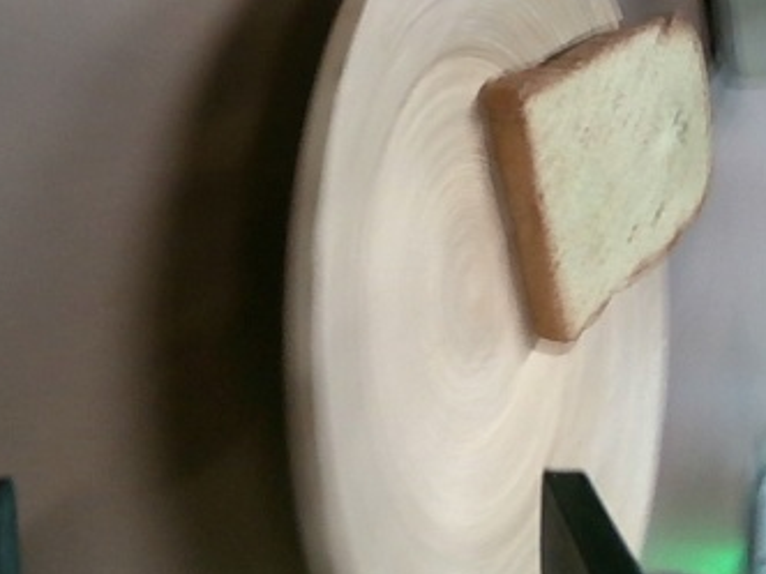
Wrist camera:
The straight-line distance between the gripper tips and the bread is 242 millimeters.
